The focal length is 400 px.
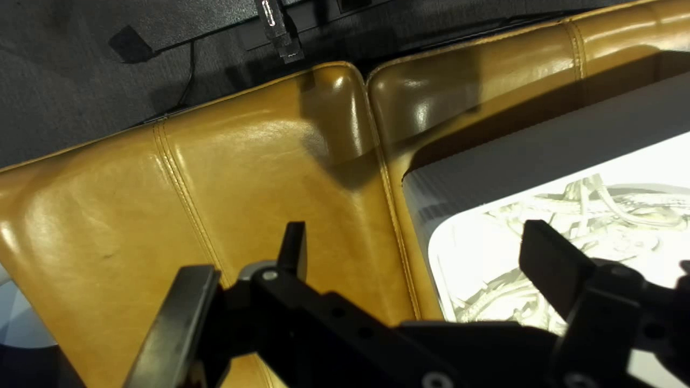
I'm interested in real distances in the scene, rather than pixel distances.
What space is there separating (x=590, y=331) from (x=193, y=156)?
40.3 centimetres

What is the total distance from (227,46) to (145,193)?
0.826m

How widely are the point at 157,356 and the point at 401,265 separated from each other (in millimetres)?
389

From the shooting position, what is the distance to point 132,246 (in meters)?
0.451

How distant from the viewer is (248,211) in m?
0.437

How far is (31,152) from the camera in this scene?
1225 mm

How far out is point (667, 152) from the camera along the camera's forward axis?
0.410m

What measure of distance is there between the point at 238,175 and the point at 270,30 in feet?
0.569

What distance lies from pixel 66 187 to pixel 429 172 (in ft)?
1.272

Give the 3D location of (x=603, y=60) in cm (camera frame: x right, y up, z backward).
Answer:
(26.5, 13.7, -40.4)

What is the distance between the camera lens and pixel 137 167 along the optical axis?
1.387 feet

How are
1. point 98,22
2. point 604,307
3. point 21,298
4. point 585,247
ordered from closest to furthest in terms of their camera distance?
point 604,307 < point 98,22 < point 585,247 < point 21,298

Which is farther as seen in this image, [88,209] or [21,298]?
[21,298]

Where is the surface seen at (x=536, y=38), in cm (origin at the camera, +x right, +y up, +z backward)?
(19.7, 16.0, -40.6)

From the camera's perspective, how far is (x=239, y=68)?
114.5cm

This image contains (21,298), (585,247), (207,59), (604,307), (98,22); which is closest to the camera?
(604,307)

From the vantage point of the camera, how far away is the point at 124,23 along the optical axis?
34.3 centimetres

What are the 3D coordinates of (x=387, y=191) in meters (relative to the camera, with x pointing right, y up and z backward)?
(0.047, 0.004, -0.426)

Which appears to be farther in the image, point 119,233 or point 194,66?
point 194,66

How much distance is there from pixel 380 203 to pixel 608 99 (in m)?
0.255

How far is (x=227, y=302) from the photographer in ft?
0.382

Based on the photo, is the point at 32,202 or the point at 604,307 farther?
the point at 32,202

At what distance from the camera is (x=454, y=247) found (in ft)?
1.419
